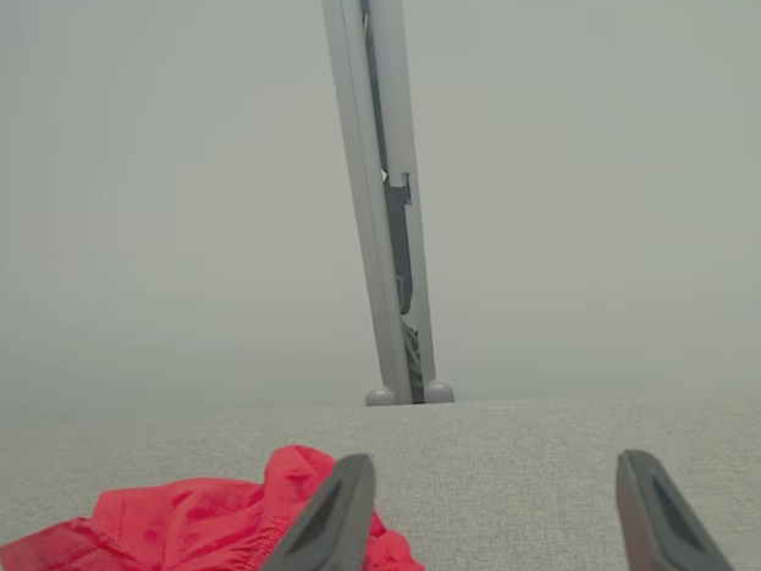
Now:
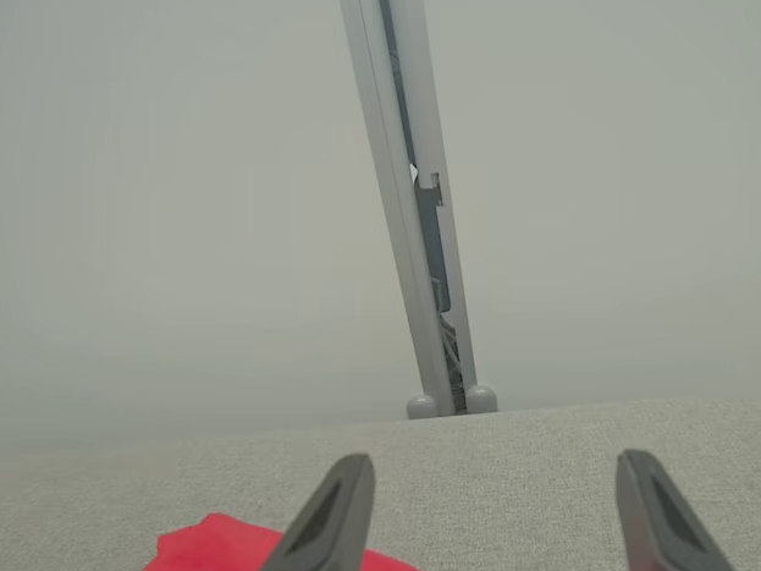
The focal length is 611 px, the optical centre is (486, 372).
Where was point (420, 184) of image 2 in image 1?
[390, 183]
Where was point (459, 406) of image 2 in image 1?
[417, 399]
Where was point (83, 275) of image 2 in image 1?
[42, 251]
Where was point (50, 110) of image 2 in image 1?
[21, 83]
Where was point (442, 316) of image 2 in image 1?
[402, 315]
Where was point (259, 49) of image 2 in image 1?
[240, 40]
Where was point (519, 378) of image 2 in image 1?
[476, 372]
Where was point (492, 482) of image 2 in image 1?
[455, 462]
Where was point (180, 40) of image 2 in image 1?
[160, 25]
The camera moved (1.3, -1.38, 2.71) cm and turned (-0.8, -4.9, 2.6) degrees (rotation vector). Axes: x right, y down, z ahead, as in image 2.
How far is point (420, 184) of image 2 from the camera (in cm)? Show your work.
Match in image 1: (390, 183)
Lens distortion: small
Corrected for the turn = (390, 183) rotated by (0.8, 4.9, -2.6) degrees = (434, 179)
Disparity in x = 434 - 420 = 14 px
Pixels from centre = 434 - 486 = -52 px
Depth = (focal length * move right - pixels from centre * move ahead) / disparity = (611 * 1.3 - (-52) * 2.71) / 14 = (794.3 - (-140.92)) / 14 = 935.22 / 14 = 66.8 cm
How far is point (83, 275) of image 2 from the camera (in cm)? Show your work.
Match in image 1: (42, 251)
Lens distortion: too large to triangulate
Depth by eye ≈ 70.2 cm
